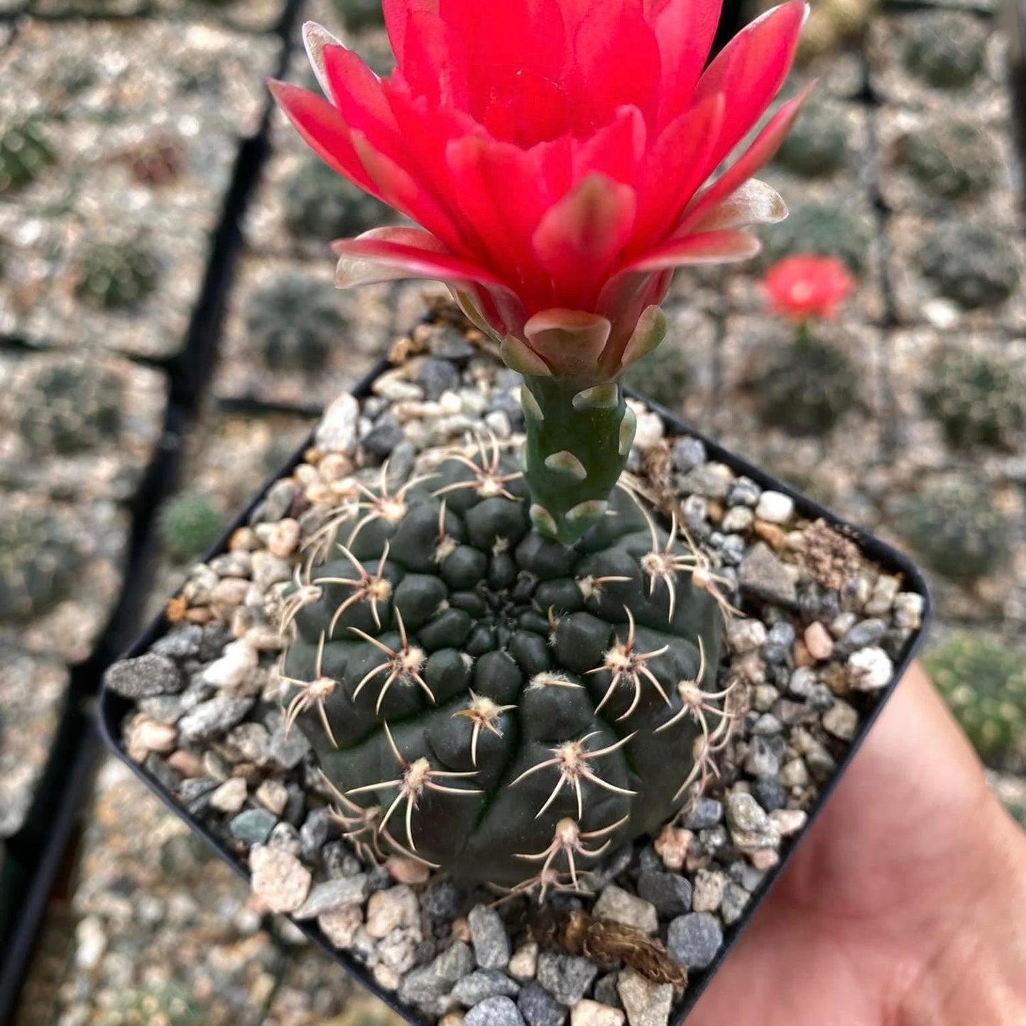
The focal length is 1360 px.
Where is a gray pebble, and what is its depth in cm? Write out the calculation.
Location: (144, 677)
Edge pixels: (104, 678), (182, 676)
Span in the image = sqrt((182 - 104)^2 + (678 - 676)^2) = 78 px
Real span: about 1.1 cm
Distance from the camera = focal length * real span / span in the image = 1360 * 1.1 / 78 = 19.2 cm
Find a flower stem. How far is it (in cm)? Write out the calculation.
Location: (573, 451)
Edge pixels: (564, 544), (581, 382)
Span in the image = sqrt((581 - 564)^2 + (544 - 382)^2) = 163 px
Real span: about 1.7 cm
Distance from the camera = focal length * real span / span in the image = 1360 * 1.7 / 163 = 14.2 cm
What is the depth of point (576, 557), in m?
0.156
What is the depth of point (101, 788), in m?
0.263
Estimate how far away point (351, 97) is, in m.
0.121
